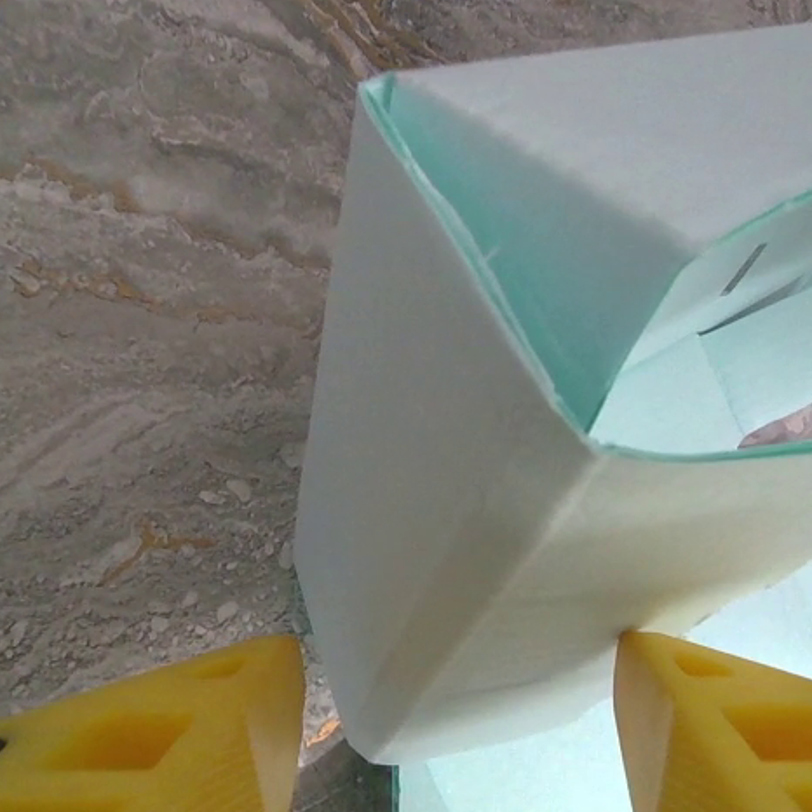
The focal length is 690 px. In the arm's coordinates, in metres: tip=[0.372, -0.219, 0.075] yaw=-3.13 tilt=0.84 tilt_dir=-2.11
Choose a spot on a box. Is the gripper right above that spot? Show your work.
Box: pixel (457, 436)
Spot straight below the gripper: (457, 674)
Error right in the picture: about -0.018 m
Error up in the picture: about 0.026 m
Picture right, in the arm's axes = (cos(yaw), sin(yaw)) = (cos(-3.13), sin(-3.13)) = (-1.000, -0.012)
Picture up, in the arm's axes = (-sin(yaw), cos(yaw)) = (0.012, -1.000)
Move = error right * picture right + error up * picture up = -0.018 * (-1.000, -0.012) + 0.026 * (0.012, -1.000) = (0.018, -0.026) m
Target = tip + move = (0.372, -0.219) + (0.018, -0.026) = (0.390, -0.245) m
Length of the move = sqrt(0.018^2 + (-0.026)^2) = 0.032 m
Lined up (within 0.02 m)? 0.032 >= 0.02, so no
